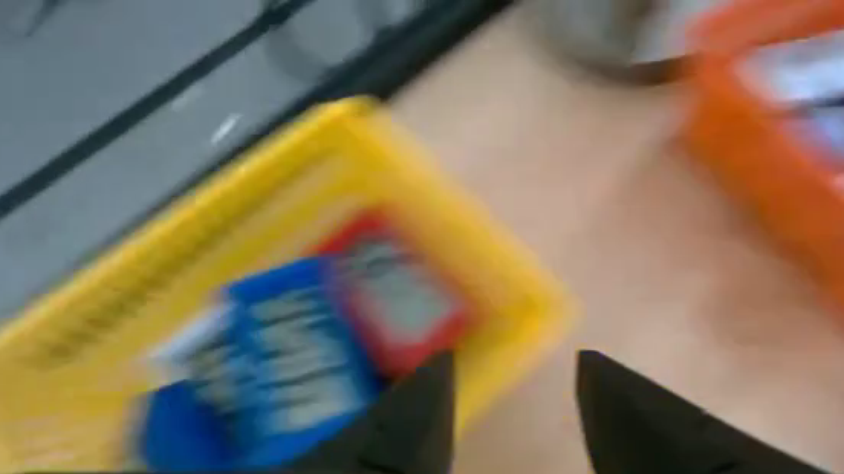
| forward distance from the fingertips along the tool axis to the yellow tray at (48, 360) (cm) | 3.4 |
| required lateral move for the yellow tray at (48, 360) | left |
